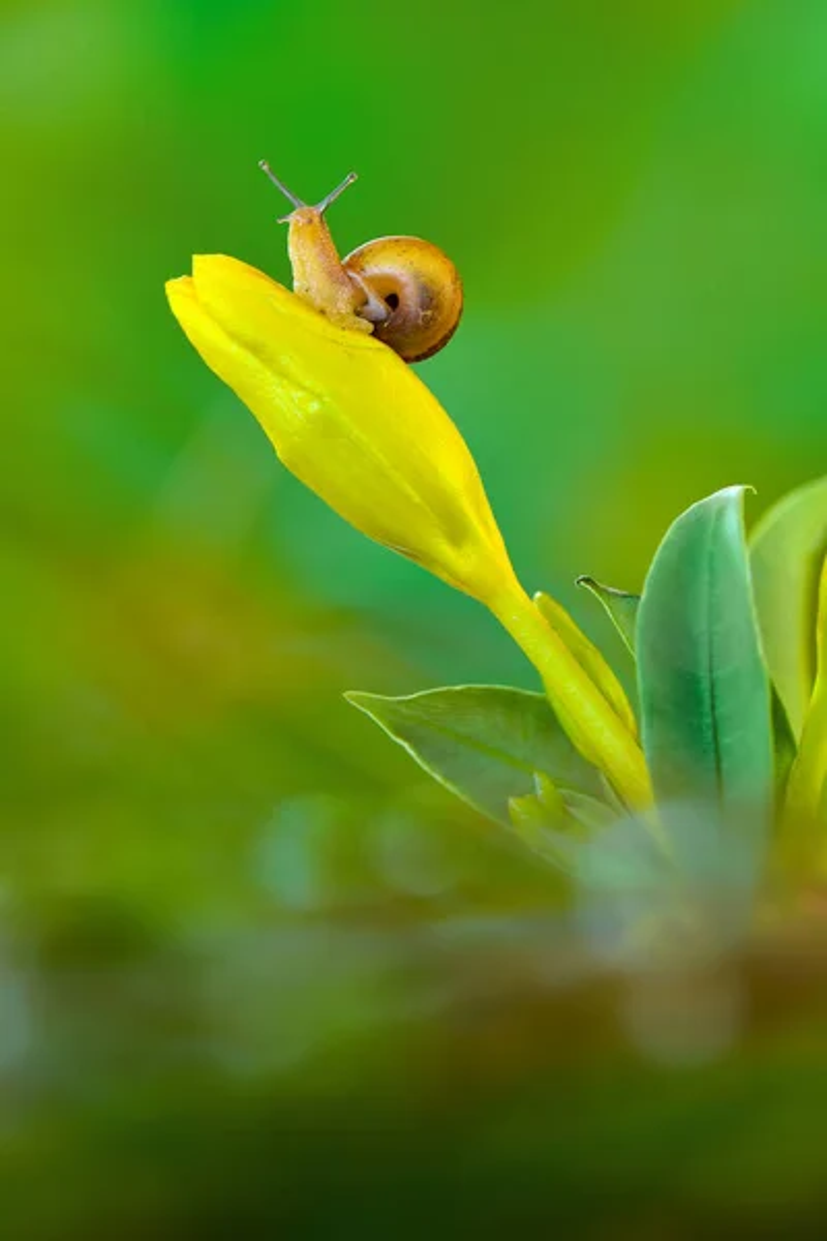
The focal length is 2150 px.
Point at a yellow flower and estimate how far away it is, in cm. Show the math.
Pixel: (391, 474)
Edge pixels: (197, 259), (648, 797)
Size in the image = √((648 − 197)² + (797 − 259)²) = 702 px
True size ≈ 5.4 cm
Depth = focal length × true size / size in the image = 2150 × 5.4 / 702 = 16.5 cm
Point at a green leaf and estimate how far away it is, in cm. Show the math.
Pixel: (703, 664)
Edge pixels: (699, 503), (712, 801)
Size in the image = √((712 − 699)² + (801 − 503)²) = 298 px
True size ≈ 2.1 cm
Depth = focal length × true size / size in the image = 2150 × 2.1 / 298 = 15.2 cm
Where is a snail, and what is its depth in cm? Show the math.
Pixel: (373, 280)
Edge pixels: (259, 166), (453, 331)
Size in the image = √((453 − 259)² + (331 − 166)²) = 255 px
True size ≈ 2.1 cm
Depth = focal length × true size / size in the image = 2150 × 2.1 / 255 = 17.7 cm
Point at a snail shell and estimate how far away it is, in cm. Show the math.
Pixel: (408, 294)
Edge pixels: (377, 238), (441, 348)
Size in the image = √((441 − 377)² + (348 − 238)²) = 127 px
True size ≈ 1.0 cm
Depth = focal length × true size / size in the image = 2150 × 1.0 / 127 = 16.9 cm
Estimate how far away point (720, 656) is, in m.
0.15
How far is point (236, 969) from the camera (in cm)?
10.3
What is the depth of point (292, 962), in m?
0.10
